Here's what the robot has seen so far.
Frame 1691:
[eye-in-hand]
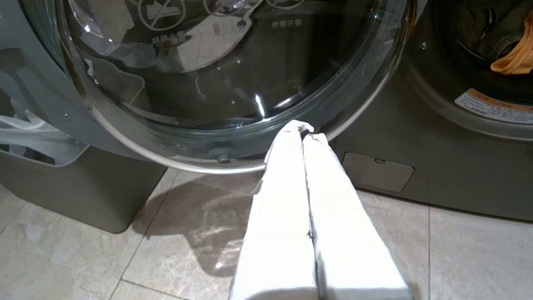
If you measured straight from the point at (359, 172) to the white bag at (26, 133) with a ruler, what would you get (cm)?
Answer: 72.6
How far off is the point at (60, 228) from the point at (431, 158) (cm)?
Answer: 90.5
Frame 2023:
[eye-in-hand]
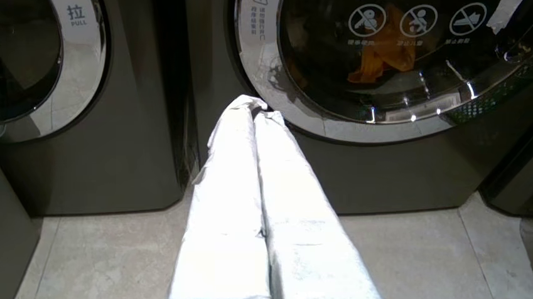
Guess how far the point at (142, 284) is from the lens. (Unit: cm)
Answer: 92.0
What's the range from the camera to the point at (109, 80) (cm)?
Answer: 69.0
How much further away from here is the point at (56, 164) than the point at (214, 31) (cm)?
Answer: 21.3
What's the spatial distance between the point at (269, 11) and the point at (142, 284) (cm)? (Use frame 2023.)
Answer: 66.6
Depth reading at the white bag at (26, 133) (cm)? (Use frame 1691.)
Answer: 66.5
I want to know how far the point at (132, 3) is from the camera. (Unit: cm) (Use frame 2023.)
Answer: 59.7
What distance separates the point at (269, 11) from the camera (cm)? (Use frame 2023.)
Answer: 60.2
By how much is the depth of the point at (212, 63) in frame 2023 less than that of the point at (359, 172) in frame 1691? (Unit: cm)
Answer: 17.4
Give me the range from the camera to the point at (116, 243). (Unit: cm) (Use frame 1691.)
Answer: 83.0
